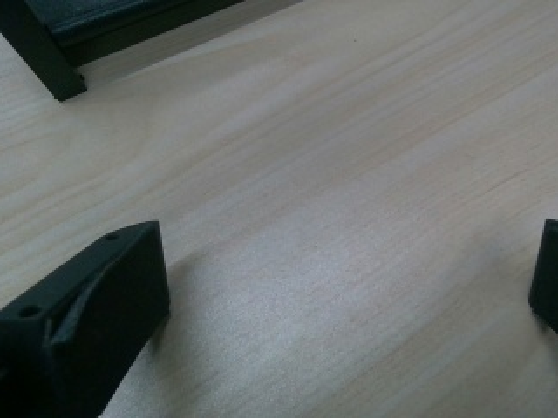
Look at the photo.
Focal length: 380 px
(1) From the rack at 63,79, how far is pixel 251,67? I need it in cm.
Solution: 8.3 centimetres
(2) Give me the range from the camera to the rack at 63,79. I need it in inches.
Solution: 6.9 inches
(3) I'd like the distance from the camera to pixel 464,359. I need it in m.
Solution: 0.121 metres
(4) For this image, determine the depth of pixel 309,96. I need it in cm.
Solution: 17.4 centimetres
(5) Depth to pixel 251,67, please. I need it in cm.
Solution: 18.4 centimetres
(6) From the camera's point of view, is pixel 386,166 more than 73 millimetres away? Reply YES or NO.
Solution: YES
